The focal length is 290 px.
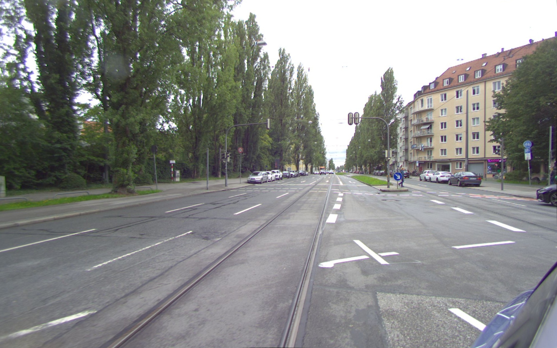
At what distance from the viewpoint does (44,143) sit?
17.9 metres

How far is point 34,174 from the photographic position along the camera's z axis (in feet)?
59.8

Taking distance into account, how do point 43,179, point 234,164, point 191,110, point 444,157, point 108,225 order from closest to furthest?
point 108,225 < point 43,179 < point 191,110 < point 234,164 < point 444,157

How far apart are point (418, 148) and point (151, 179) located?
6080 cm

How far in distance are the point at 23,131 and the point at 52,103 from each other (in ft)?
8.63

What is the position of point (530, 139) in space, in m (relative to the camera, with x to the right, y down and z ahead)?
(21.41, -2.53, 24.15)

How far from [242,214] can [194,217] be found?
5.01 feet

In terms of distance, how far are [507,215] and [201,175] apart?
34.0 m

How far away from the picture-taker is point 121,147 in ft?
54.5

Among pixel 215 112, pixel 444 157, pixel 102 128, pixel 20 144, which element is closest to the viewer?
pixel 20 144

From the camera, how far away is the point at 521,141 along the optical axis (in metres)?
27.2

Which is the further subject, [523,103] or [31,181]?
[523,103]

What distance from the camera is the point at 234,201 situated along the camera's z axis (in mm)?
13445

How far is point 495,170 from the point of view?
52.6m

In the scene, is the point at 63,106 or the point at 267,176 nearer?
the point at 63,106

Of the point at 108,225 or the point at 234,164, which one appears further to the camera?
the point at 234,164

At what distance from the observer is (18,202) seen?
41.6 ft

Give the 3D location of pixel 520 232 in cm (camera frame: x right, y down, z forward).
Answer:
(566, 136, 664)

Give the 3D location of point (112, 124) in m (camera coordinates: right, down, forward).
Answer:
(-8.48, -2.31, 15.03)

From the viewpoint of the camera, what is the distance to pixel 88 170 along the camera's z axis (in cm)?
2486

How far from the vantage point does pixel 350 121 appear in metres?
24.5

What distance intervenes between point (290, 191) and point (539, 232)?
13.5 meters

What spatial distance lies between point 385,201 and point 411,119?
68.4 metres
